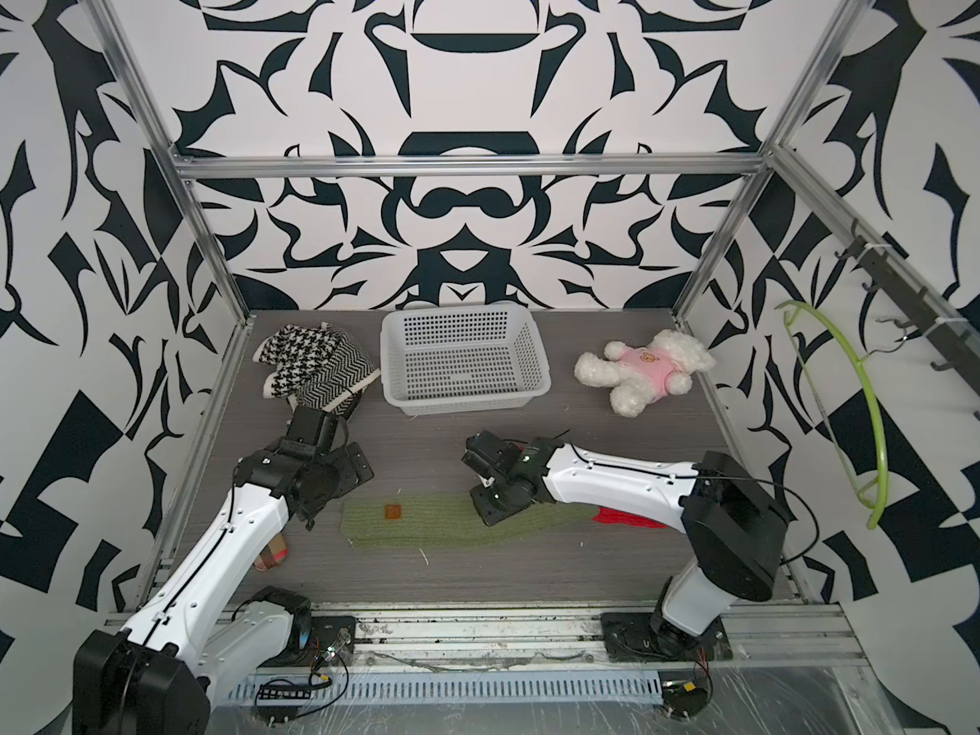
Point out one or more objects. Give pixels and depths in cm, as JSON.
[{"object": "white plastic basket", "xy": [433, 363], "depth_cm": 111.3}]
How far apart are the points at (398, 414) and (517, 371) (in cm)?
29.9
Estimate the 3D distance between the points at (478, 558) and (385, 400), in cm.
34.3
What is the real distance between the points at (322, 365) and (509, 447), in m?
0.46
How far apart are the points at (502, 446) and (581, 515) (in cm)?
29.5
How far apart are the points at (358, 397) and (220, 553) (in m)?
0.57
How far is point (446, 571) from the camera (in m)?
0.82
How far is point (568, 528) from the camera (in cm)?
86.7
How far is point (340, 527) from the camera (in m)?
0.86
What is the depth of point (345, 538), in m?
0.85
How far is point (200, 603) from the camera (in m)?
0.43
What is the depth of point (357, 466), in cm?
74.9
